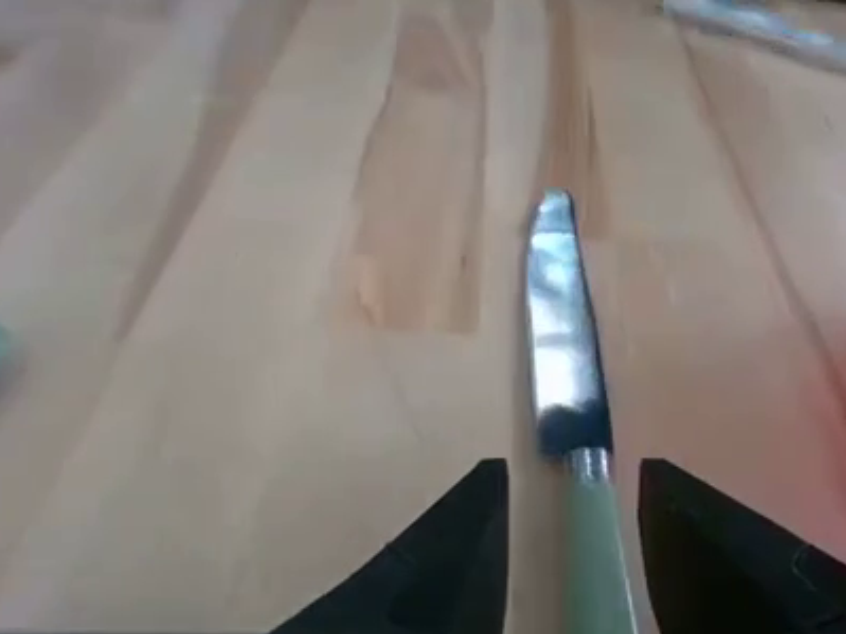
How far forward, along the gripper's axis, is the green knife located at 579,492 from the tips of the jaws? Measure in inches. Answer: 1.6 in
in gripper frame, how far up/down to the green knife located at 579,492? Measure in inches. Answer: down 0.9 in
